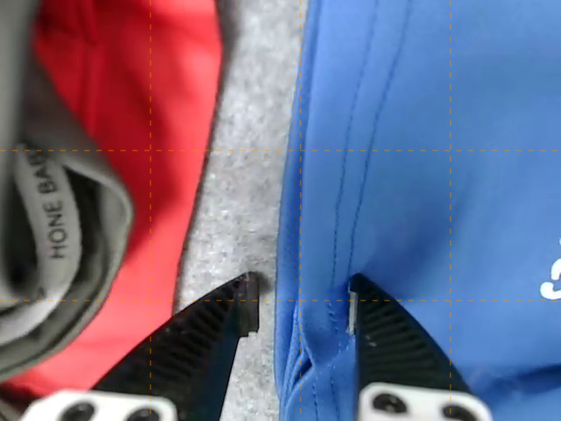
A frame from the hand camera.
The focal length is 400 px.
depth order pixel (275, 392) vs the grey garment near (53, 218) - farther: Pixel (275, 392)
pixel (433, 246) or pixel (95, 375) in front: Pixel (433, 246)
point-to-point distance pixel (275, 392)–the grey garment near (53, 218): 103 millimetres
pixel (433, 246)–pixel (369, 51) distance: 57 millimetres
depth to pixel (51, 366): 136 millimetres
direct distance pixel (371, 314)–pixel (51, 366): 110 millimetres
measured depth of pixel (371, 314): 99 millimetres
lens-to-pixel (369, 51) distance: 88 millimetres
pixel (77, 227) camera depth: 90 millimetres
